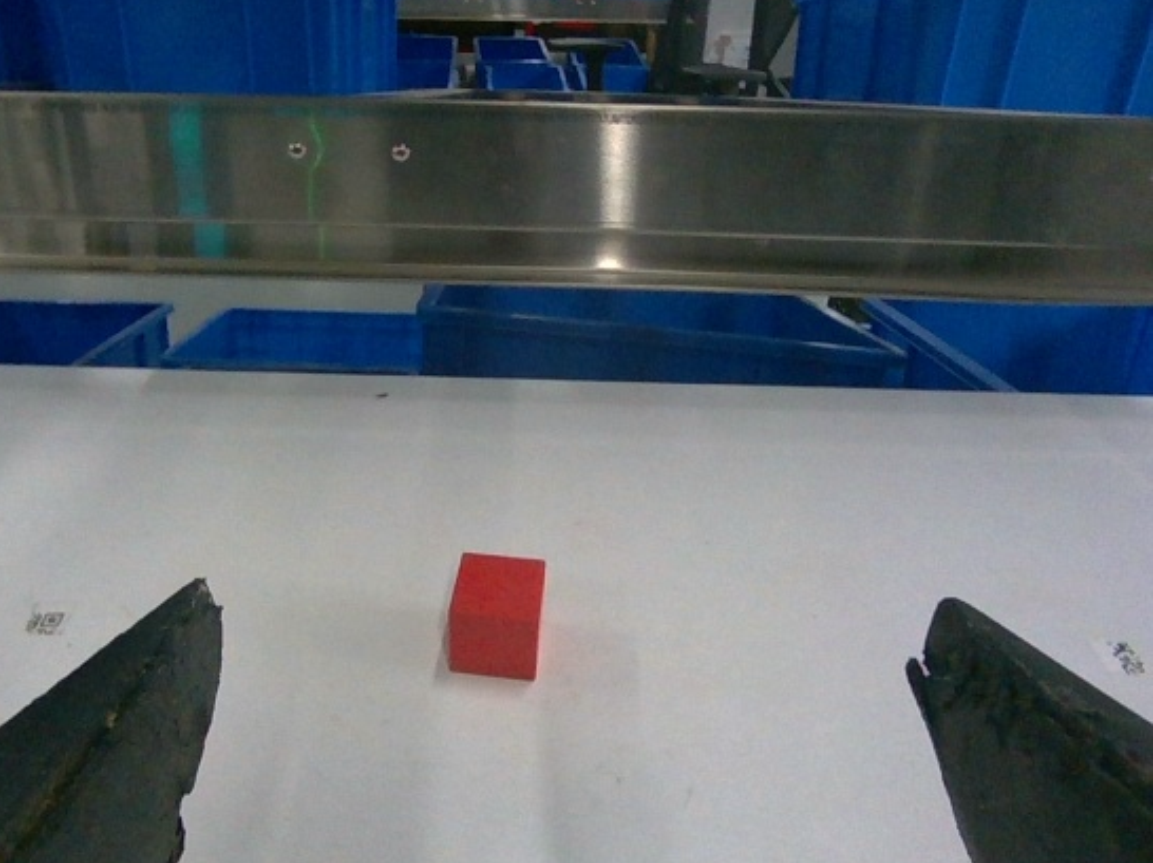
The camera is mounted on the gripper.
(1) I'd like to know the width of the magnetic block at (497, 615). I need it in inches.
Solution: 1.4
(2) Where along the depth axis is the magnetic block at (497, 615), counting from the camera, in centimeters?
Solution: 32.4
